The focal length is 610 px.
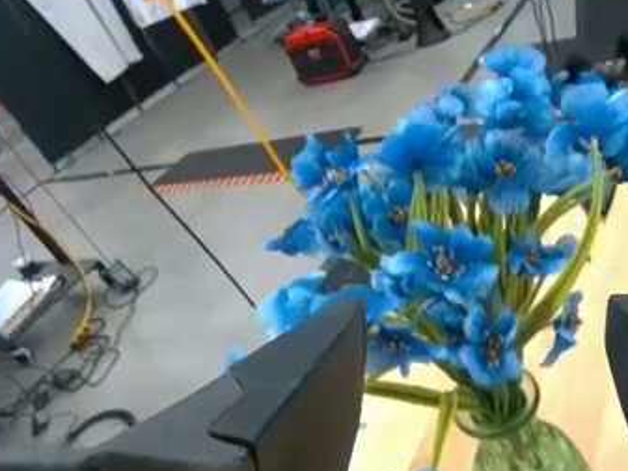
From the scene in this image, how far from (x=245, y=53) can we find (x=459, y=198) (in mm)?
6115

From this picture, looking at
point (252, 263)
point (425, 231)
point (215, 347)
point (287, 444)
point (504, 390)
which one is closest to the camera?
point (287, 444)

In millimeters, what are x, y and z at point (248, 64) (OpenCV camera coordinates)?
(-568, -1570, 5711)

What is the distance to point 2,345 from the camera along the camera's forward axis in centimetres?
305.0

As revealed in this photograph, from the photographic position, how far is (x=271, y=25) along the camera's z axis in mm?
6271

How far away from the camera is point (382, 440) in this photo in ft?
1.69

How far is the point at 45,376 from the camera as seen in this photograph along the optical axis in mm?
2823

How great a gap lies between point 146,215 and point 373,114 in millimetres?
1513

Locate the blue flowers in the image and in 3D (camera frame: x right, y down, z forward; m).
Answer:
[472, 205], at (0.061, -0.011, 0.226)

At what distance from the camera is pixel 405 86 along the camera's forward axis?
368.8 centimetres

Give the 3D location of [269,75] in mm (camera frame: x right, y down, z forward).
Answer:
(-351, -1347, 5214)

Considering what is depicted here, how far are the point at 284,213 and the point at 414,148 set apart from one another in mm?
2889

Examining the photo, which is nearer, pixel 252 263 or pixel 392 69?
pixel 252 263

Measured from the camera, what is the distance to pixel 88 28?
18.232 ft

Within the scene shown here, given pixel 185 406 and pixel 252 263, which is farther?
pixel 252 263

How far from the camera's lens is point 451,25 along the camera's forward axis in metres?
4.29

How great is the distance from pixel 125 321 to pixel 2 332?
22.02 inches

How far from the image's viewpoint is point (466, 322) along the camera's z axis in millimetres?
208
